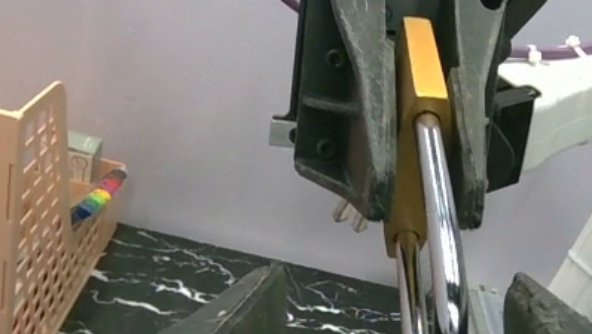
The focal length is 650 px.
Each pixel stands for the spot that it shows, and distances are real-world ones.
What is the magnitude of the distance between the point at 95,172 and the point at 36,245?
226 millimetres

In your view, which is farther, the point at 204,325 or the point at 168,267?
the point at 168,267

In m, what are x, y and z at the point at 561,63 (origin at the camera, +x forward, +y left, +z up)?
(0.382, -0.164, 0.065)

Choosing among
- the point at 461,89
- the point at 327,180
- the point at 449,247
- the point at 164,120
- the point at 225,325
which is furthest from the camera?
the point at 164,120

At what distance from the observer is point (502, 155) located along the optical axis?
32.8 centimetres

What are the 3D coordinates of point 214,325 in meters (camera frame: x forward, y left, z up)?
(0.107, 0.013, -0.026)

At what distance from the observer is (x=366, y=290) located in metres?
0.829

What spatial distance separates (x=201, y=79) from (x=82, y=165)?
16.8 centimetres

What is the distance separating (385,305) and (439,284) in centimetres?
70.5

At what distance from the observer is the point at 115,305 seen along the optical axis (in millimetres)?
700

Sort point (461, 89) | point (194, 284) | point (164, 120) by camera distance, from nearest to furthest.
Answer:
point (461, 89), point (194, 284), point (164, 120)

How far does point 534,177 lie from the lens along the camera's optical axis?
0.825m

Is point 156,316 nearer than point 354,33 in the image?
No

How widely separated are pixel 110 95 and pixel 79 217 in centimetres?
23.2

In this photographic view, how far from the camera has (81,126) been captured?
0.826m

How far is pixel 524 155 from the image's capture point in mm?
359

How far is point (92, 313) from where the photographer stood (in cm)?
68.0

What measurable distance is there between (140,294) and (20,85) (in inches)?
11.51

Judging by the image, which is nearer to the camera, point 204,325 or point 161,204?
point 204,325

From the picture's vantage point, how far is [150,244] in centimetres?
81.2

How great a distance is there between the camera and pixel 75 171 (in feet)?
2.356

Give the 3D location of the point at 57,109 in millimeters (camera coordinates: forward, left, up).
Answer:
(496, 168, 40)

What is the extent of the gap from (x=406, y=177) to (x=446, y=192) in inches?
0.70
